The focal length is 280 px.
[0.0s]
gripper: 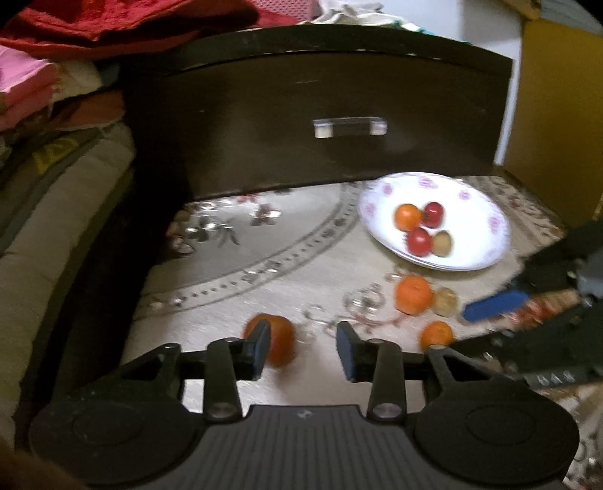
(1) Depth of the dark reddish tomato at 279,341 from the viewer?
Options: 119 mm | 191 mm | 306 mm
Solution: 191 mm
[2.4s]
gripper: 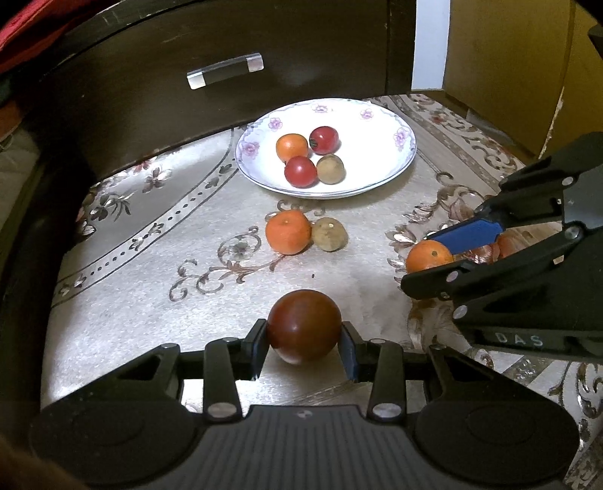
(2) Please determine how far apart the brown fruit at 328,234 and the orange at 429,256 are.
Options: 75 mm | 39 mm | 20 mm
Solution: 75 mm
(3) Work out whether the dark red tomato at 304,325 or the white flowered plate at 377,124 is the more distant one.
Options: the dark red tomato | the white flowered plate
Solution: the white flowered plate
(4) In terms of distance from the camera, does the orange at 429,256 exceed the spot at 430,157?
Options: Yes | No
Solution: No
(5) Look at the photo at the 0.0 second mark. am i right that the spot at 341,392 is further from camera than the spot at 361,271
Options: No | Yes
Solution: No
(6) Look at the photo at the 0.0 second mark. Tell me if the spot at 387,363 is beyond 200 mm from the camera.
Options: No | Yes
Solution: No
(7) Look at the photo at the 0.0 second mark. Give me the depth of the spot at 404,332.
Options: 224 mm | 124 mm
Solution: 224 mm
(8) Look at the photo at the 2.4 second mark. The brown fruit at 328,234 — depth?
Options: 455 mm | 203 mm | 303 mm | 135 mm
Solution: 203 mm
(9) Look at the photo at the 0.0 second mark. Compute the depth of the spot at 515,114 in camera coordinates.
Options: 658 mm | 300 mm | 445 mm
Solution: 658 mm
